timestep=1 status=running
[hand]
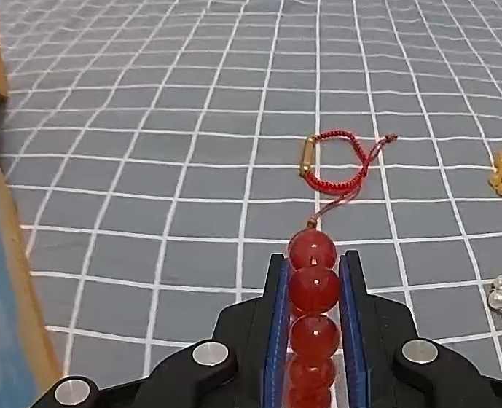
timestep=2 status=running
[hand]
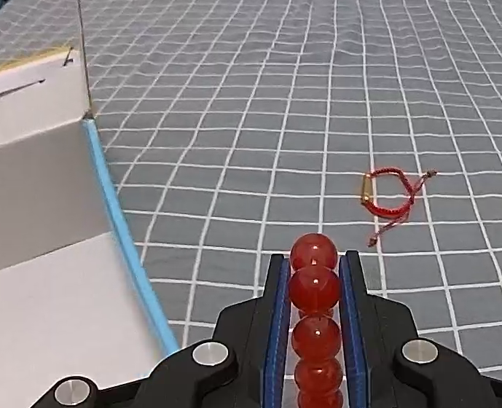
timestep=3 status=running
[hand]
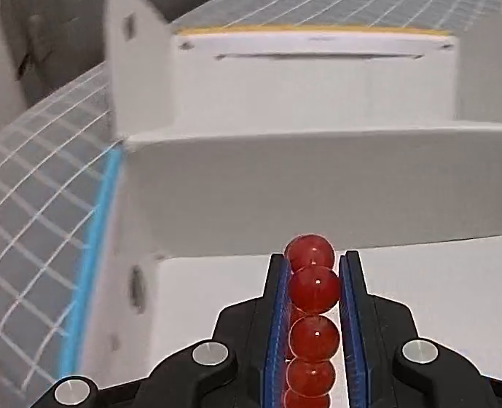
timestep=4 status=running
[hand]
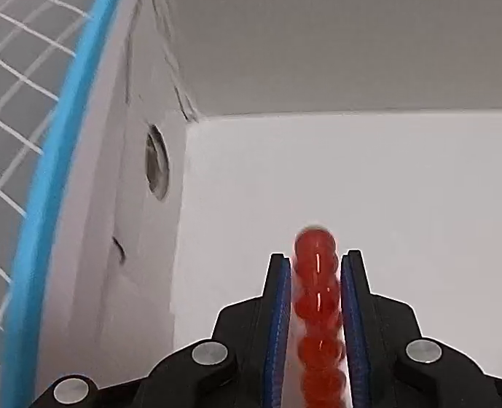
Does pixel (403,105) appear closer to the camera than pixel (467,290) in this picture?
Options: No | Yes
No

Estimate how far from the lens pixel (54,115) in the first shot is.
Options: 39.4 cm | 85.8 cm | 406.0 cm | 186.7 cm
39.4 cm

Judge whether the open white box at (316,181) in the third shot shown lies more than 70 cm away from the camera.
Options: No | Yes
No

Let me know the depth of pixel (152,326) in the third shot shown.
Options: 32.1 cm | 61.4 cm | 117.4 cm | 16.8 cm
32.1 cm

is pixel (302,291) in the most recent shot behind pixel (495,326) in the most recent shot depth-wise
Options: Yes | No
No

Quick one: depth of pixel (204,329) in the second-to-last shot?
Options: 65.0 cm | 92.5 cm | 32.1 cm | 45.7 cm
32.1 cm

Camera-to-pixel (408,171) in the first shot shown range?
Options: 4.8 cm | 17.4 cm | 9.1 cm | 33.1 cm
33.1 cm

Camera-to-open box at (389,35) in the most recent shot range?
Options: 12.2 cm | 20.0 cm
20.0 cm

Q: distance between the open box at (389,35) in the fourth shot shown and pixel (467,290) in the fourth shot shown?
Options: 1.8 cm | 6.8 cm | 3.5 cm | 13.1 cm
13.1 cm

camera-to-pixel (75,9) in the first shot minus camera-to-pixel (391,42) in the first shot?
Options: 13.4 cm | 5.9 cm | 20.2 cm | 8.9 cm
8.9 cm

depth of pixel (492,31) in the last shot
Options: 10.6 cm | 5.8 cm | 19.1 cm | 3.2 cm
19.1 cm

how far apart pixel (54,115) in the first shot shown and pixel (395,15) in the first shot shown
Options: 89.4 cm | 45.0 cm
45.0 cm

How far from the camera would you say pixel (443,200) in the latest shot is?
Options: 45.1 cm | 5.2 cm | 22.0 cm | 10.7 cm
22.0 cm

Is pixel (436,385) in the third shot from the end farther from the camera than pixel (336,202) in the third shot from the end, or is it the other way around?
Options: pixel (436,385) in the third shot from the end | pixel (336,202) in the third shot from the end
pixel (336,202) in the third shot from the end

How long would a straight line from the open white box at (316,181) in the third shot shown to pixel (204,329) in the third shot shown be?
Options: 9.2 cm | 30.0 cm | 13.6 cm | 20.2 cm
13.6 cm

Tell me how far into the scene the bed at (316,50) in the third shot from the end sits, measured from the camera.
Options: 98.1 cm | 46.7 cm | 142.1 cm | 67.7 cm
67.7 cm

